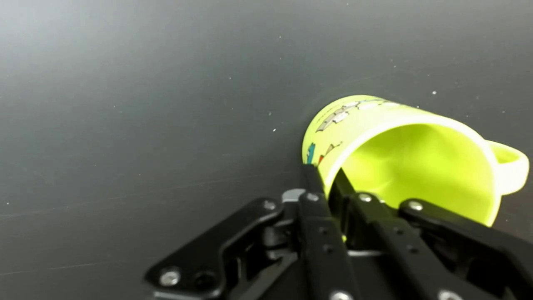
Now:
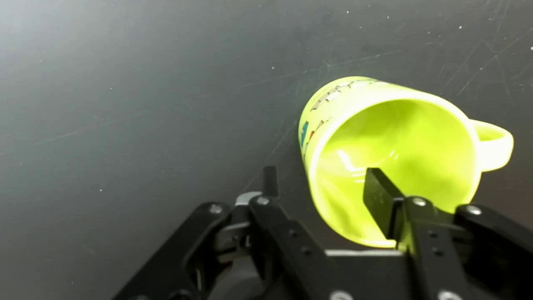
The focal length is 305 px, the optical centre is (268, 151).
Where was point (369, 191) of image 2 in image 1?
moved
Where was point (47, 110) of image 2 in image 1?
[69, 245]
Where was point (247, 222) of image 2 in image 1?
on the gripper
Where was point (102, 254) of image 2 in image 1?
out of view
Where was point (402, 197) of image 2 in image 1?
on the gripper
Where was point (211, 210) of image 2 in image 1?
on the gripper
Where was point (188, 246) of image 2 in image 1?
on the gripper
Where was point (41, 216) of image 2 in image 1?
out of view
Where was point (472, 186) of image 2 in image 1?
moved
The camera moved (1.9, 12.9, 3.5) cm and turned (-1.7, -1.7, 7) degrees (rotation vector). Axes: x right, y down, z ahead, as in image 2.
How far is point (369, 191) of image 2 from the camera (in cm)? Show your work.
In image 1: it moved, so can't triangulate
Depth ≈ 16.2 cm
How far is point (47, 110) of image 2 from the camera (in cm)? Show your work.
In image 1: (69, 245)
Lens distortion: small
Corrected for the turn = (69, 245) rotated by (1.7, 1.7, -7) degrees = (95, 256)
Disparity in y = 256 - 110 = 146 px
Pixels from centre = 256 - 151 = 105 px
Depth = (focal length · move down - pixels from centre · move ahead) / disparity = (305 · 12.9 - 105 · 3.5) / 146 = (3934.5 - 367.5) / 146 = 3567 / 146 = 24.4 cm
